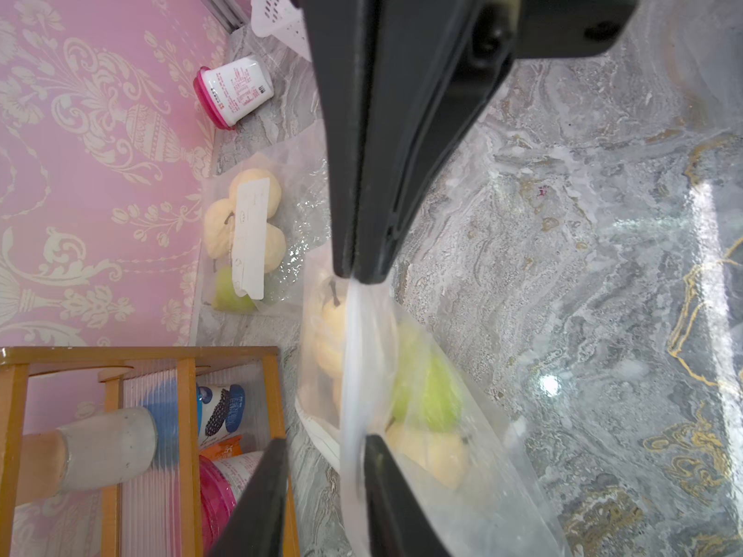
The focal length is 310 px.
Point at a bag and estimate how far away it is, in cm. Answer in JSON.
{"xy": [290, 163], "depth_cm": 50.9}
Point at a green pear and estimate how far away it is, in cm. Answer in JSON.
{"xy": [225, 293], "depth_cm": 43.2}
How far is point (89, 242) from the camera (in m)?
0.439
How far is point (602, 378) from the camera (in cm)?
28.2
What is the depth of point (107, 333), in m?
0.457
